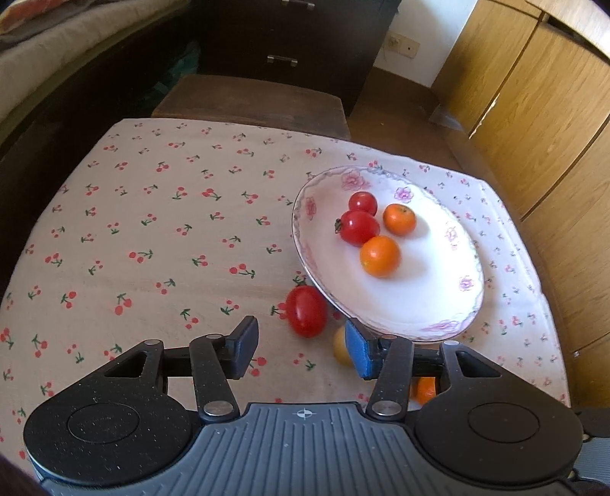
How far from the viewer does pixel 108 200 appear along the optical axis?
0.699 feet

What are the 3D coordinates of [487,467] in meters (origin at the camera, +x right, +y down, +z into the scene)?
(0.037, 0.042, 0.036)

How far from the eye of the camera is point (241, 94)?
0.372 m

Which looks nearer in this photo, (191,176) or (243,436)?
(243,436)

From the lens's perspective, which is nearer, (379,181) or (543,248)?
(379,181)

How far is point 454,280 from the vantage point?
24.5 cm

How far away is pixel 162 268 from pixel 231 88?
32.7cm

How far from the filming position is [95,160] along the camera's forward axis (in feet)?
0.771

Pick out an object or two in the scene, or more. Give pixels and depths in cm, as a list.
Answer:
- dark cabinet [289,41]: 66.2 cm
- dark wooden stool [251,100]: 36.6 cm
- white floral plate [411,305]: 22.7 cm
- cherry-print cloth [151,229]: 21.1 cm
- loose red tomato [305,310]: 18.6 cm

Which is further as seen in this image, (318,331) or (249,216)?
(249,216)

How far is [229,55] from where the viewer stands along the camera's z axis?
2.222 ft

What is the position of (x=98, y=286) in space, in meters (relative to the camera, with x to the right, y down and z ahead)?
(-0.150, 0.020, 0.169)

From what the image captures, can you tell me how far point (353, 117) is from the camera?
36.34 inches

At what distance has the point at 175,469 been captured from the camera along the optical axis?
1.57 inches

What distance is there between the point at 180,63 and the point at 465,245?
777 millimetres

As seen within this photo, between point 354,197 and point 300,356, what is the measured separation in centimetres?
14.8

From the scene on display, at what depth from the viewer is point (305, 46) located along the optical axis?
678 mm

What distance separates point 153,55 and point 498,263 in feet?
2.312
